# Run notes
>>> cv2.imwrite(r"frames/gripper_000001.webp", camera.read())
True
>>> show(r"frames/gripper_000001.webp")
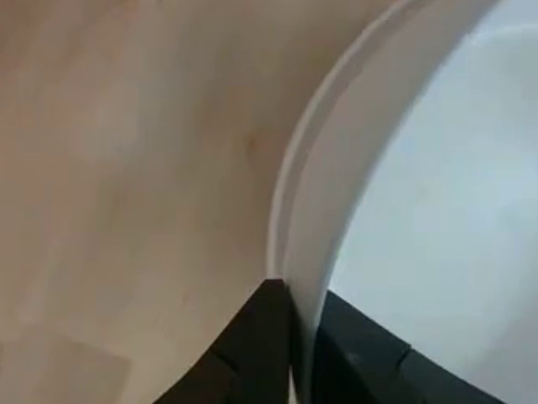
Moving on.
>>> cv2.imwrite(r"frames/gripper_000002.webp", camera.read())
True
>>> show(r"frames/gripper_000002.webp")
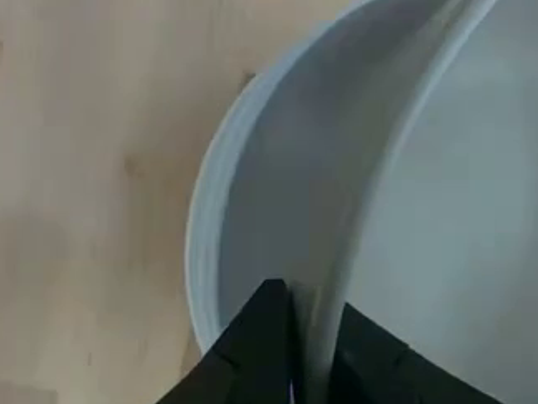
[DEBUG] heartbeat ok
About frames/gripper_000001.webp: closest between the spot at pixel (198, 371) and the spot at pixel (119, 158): the spot at pixel (198, 371)
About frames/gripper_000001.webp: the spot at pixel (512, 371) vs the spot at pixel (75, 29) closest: the spot at pixel (512, 371)
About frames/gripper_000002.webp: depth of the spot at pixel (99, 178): 19.9 centimeters
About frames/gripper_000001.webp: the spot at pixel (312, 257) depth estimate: 9.1 centimeters
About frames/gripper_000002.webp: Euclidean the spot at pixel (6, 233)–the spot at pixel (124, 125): 5.8 centimeters
